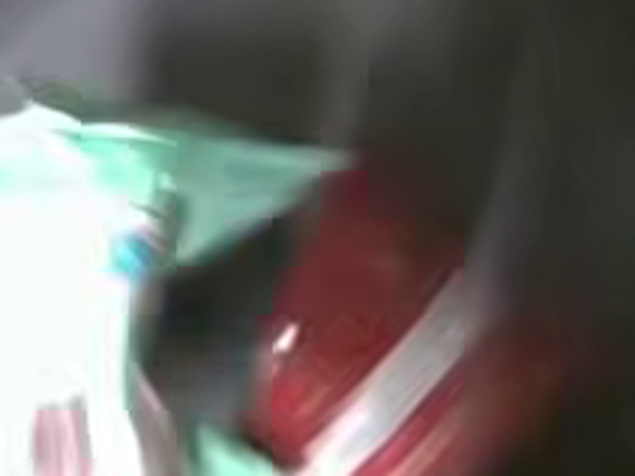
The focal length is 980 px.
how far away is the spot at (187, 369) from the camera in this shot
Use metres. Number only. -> 0.273
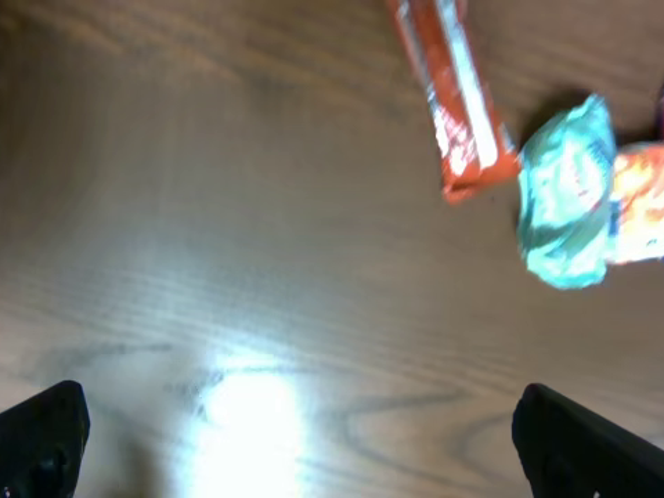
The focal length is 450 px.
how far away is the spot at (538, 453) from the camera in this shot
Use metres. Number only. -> 0.090
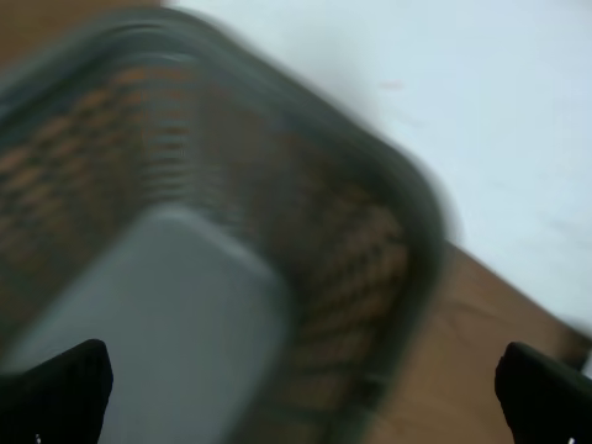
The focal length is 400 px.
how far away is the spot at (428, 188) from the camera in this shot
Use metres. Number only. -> 0.282
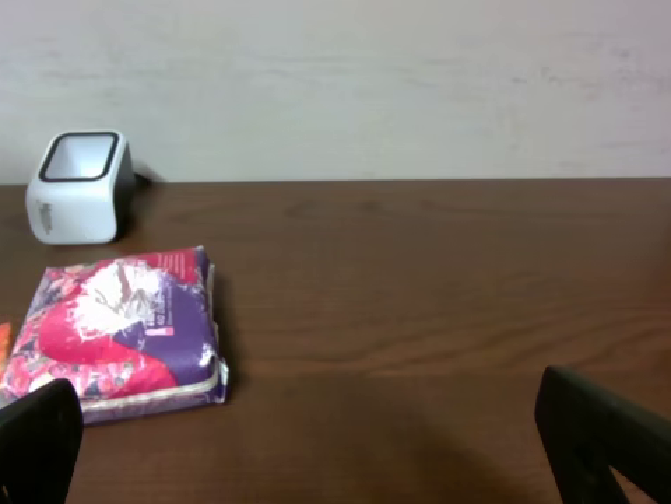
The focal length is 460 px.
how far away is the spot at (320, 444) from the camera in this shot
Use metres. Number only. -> 0.276
